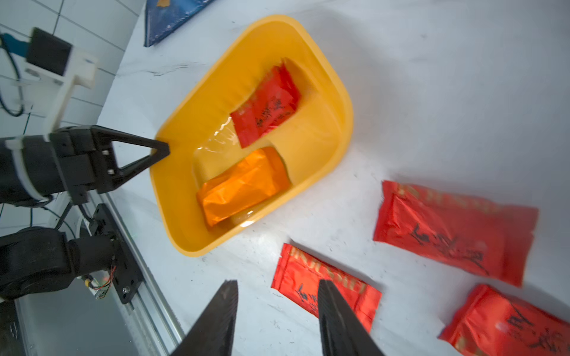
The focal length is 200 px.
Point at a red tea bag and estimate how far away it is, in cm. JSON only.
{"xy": [473, 234], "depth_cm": 15.1}
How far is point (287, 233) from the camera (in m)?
0.240
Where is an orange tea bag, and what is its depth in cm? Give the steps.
Location: (256, 178)
Opposite edges: (201, 204), (283, 163)
Apparent size = √((283 − 201)² + (204 − 163)²) = 92 px
Real size ≈ 12.0 cm
Distance = focal length × real size ÷ apparent size = 200 × 12.0 ÷ 92 = 26.1 cm
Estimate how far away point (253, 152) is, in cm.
24.0
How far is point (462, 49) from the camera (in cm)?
17.7
